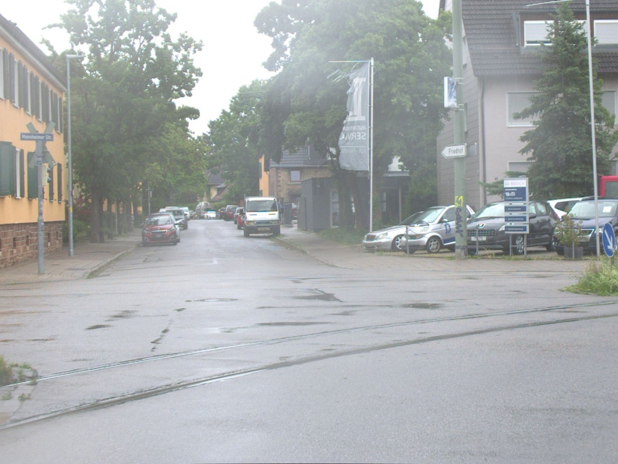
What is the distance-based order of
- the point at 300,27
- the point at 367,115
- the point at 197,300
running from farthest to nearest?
the point at 300,27, the point at 367,115, the point at 197,300

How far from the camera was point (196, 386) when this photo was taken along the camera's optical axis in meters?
11.3

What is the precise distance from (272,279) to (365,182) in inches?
1294

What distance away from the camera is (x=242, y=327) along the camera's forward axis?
672 inches

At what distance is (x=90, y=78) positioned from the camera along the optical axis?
57.8m

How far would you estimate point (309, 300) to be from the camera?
2164 cm

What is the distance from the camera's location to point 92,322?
1797cm

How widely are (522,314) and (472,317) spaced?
877 millimetres

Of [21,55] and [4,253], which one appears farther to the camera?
[21,55]

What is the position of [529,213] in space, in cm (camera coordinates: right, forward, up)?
(605, 3648, 49)

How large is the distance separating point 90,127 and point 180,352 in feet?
147

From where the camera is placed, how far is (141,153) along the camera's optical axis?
59.5 m

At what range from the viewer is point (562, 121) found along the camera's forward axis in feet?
163

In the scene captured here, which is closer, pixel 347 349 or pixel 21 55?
pixel 347 349

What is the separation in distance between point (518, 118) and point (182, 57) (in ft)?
49.1

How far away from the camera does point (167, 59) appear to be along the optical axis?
192ft

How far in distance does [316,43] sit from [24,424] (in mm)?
44168

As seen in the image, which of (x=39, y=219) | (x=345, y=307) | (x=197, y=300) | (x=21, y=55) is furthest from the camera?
(x=39, y=219)

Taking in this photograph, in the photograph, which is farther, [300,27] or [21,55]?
[300,27]

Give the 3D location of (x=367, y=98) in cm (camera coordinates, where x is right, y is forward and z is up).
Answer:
(218, 4894, 490)

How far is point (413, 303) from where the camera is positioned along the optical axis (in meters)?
20.5

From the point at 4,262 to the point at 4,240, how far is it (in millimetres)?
596

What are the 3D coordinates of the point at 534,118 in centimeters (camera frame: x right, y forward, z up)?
(941, 5533, 469)
